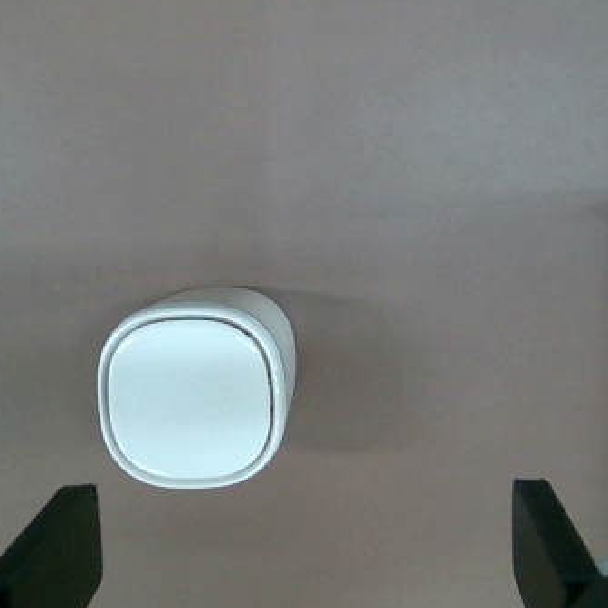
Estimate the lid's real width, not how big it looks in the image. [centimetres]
My estimate is 12.4 cm.
